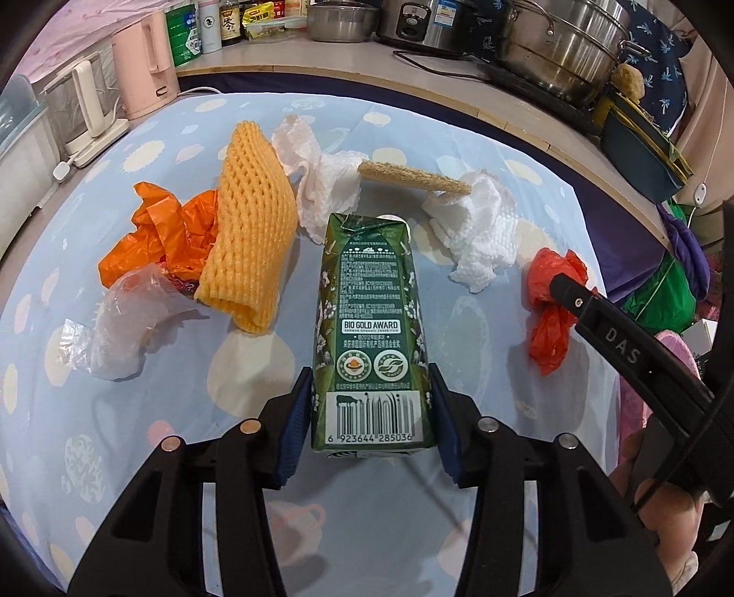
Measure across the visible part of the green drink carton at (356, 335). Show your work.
Physical size ≈ 4.3 cm
Edges: (315, 335), (424, 335)
Apparent size = 424 − 315 = 109 px
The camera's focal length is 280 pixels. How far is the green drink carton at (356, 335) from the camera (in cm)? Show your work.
Depth = focal length × physical size ÷ apparent size = 280 × 4.3 ÷ 109 = 11.0 cm
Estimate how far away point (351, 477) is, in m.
0.126
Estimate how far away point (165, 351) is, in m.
0.141
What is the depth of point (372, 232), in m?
0.138
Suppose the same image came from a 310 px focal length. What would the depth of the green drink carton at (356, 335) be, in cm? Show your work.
Depth = focal length × physical size ÷ apparent size = 310 × 4.3 ÷ 109 = 12.2 cm
